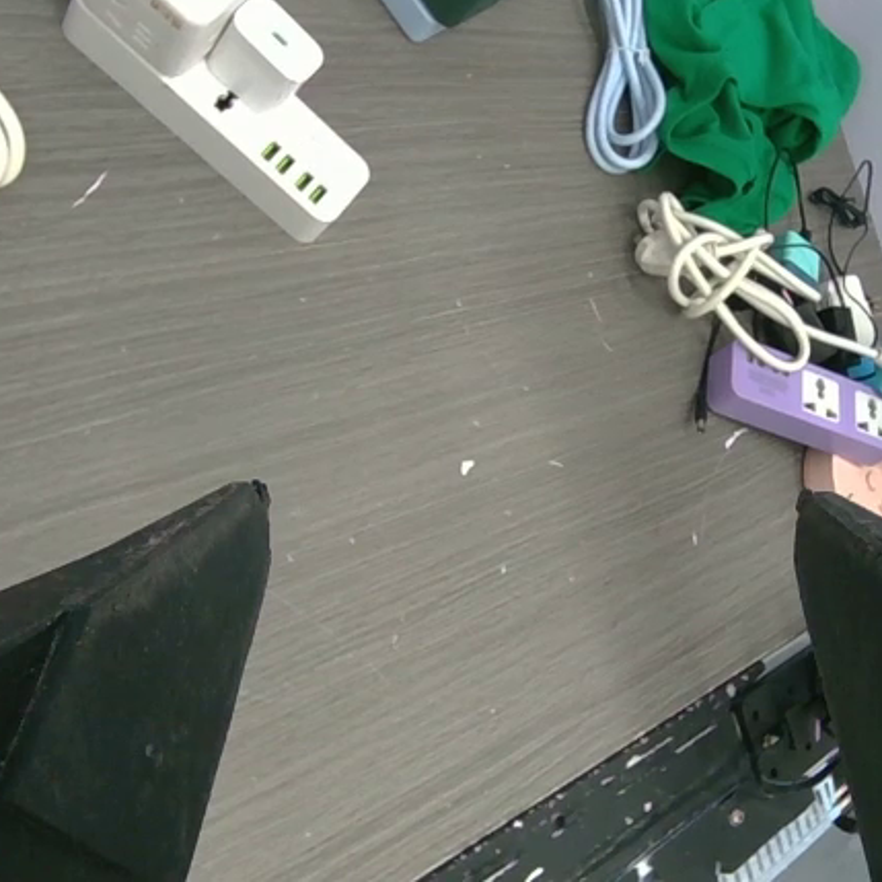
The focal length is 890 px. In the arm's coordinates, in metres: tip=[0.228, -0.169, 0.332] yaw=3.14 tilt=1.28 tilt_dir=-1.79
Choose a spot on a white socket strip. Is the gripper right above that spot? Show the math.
White socket strip: pixel (196, 44)
Where the gripper would land: (116, 622)
Gap right in the image: about -0.018 m, ignoring height (the point only appears right of the landing spot because of the viewpoint)
Gap up in the image: about 0.253 m
Image right, in the arm's axes = (cos(yaw), sin(yaw)) = (cos(3.14), sin(3.14)) = (-1.000, 0.002)
Image up, in the arm's axes = (-sin(yaw), cos(yaw)) = (-0.002, -1.000)
Move = gap right * image right + gap up * image up = -0.018 * (-1.000, 0.002) + 0.253 * (-0.002, -1.000) = (0.017, -0.253) m
New position = tip + move = (0.228, -0.169) + (0.017, -0.253) = (0.245, -0.422) m
Distance to move = sqrt(0.017^2 + (-0.253)^2) = 0.254 m
Lined up (within 0.02 m)? 0.254 >= 0.02, so no
